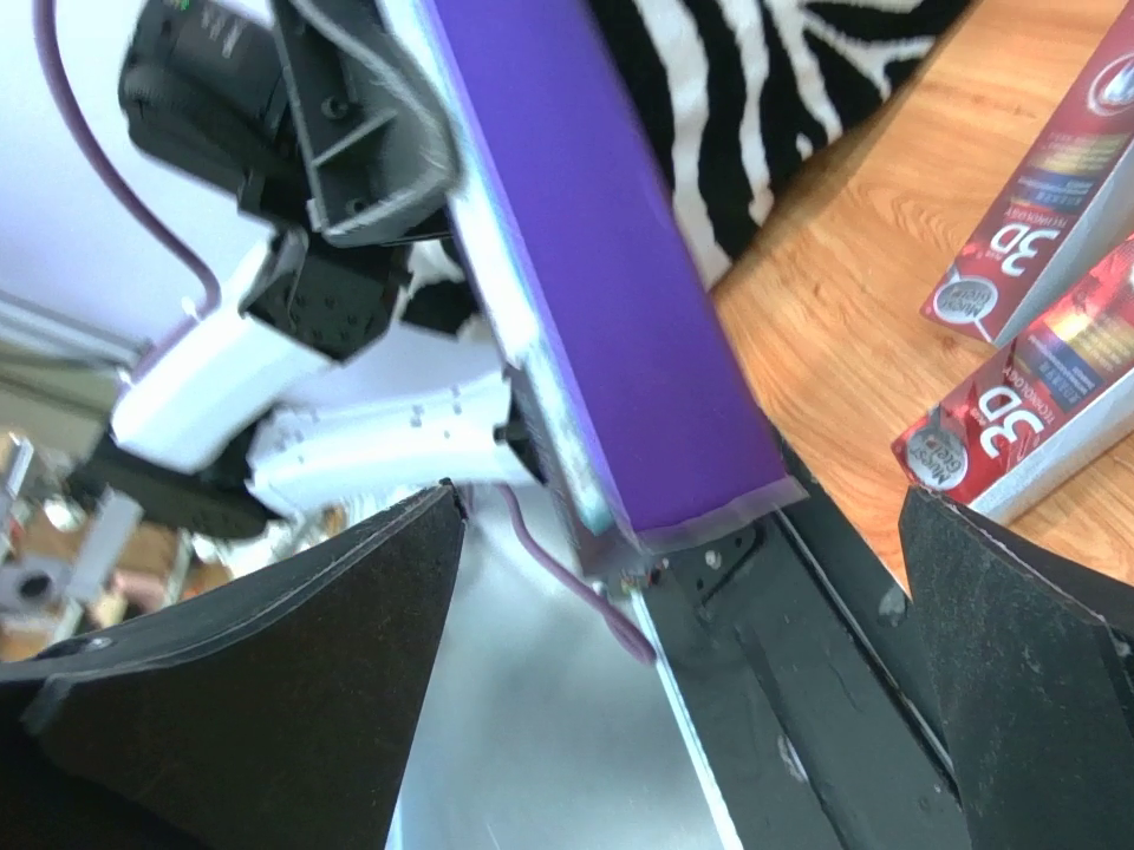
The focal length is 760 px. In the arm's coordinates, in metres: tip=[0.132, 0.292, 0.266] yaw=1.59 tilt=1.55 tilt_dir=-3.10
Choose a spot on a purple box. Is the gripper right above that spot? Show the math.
Purple box: pixel (608, 266)
Going straight down, the gripper lands at: (677, 509)
Offset right in the image ≈ 0.011 m, ignoring height (the point only appears left of the landing spot because of the viewpoint)
Offset up in the image ≈ 0.040 m
Image right, in the arm's axes = (cos(yaw), sin(yaw)) = (cos(1.59), sin(1.59)) = (-0.019, 1.000)
Image up, in the arm's axes = (-sin(yaw), cos(yaw)) = (-1.000, -0.019)
Move = offset right × image right + offset up × image up = 0.011 × (-0.019, 1.000) + 0.040 × (-1.000, -0.019) = (-0.040, 0.010) m
Target = tip + move = (0.132, 0.292) + (-0.040, 0.010) = (0.092, 0.302) m
Distance to move = √((-0.040)² + 0.010²) = 0.041 m
Lined up (within 0.02 m)? 0.041 ≥ 0.02, so no
